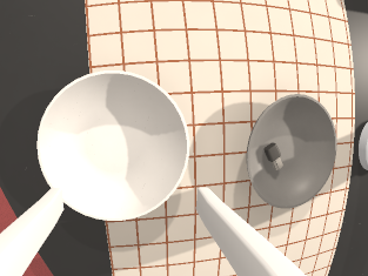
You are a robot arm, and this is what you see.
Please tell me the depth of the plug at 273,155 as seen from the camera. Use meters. About 0.316 meters
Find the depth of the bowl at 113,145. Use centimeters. About 28.8 centimeters
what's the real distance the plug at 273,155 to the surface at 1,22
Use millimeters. About 376 millimeters
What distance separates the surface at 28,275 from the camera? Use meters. About 0.936 meters
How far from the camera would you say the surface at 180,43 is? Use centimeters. About 29.1 centimeters
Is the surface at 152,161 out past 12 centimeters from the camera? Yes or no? Yes
